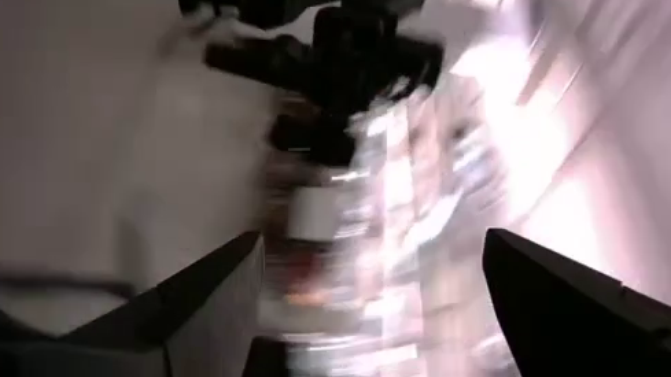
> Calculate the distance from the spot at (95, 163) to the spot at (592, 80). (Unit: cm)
104.5cm
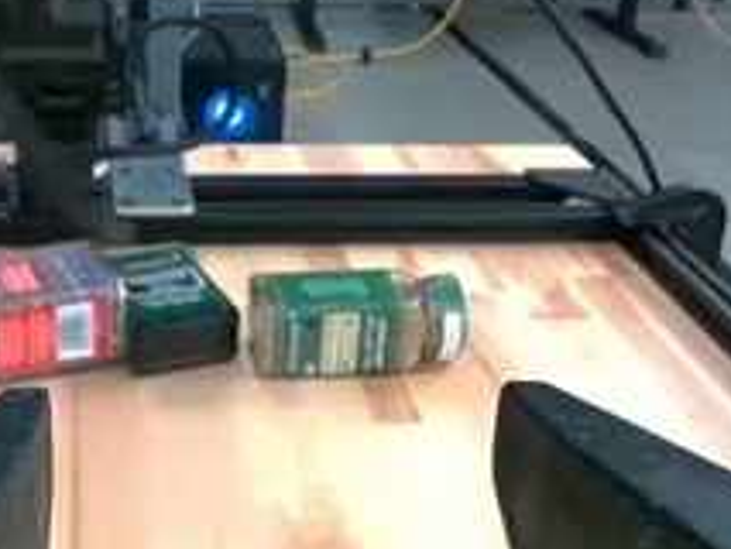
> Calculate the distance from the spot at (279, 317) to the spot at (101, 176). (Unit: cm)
22.7cm
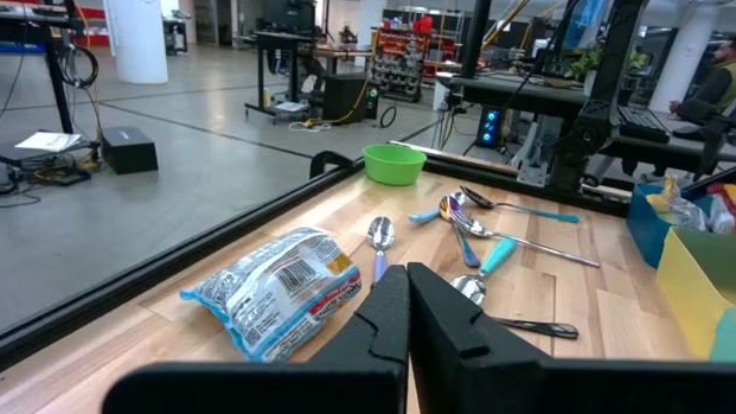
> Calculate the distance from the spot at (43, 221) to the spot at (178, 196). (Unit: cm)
69.7cm
